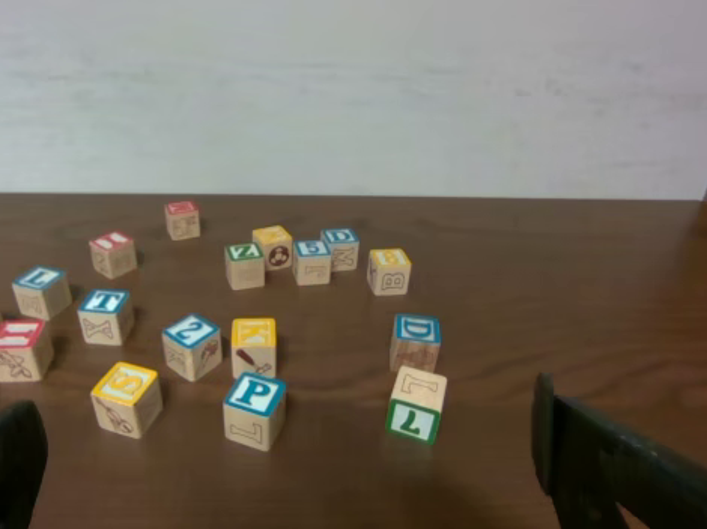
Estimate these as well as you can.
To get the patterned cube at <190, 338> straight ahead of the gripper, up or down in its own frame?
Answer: down
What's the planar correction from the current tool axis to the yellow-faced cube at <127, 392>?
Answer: 94mm to the left, 116mm down
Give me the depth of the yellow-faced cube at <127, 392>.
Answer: around 289mm
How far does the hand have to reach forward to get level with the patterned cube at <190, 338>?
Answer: around 210mm
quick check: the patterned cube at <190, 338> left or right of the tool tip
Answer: left
